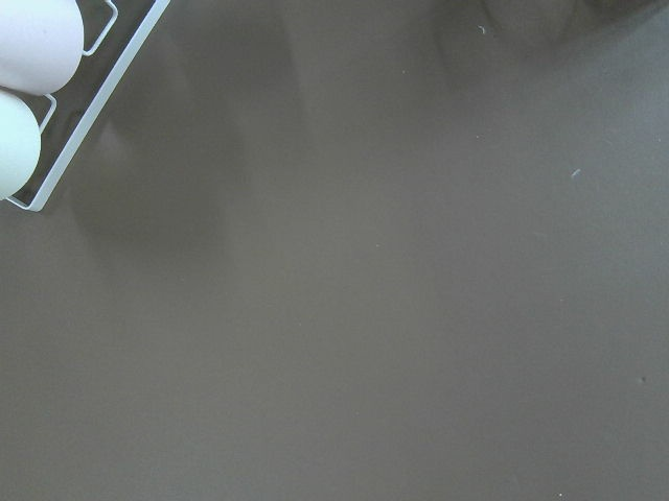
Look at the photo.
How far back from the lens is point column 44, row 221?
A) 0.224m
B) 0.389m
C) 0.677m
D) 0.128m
B)
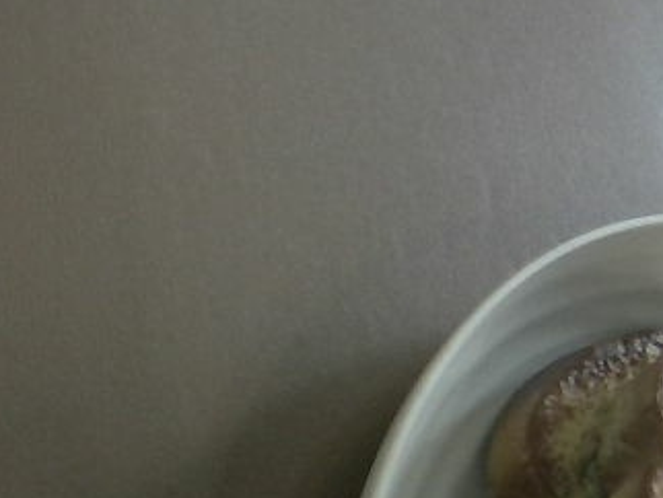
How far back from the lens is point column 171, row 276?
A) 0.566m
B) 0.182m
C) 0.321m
B)
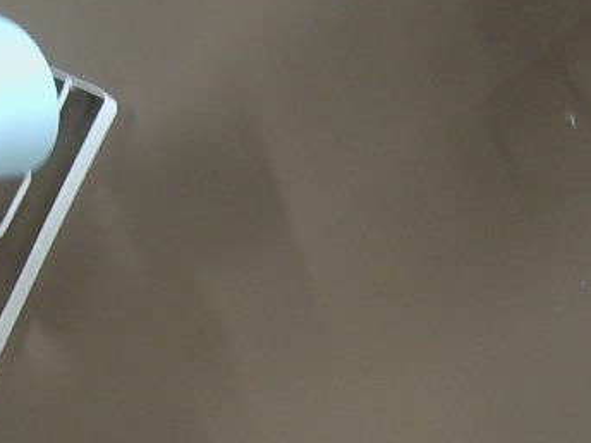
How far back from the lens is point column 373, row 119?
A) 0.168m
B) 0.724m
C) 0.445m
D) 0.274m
C)
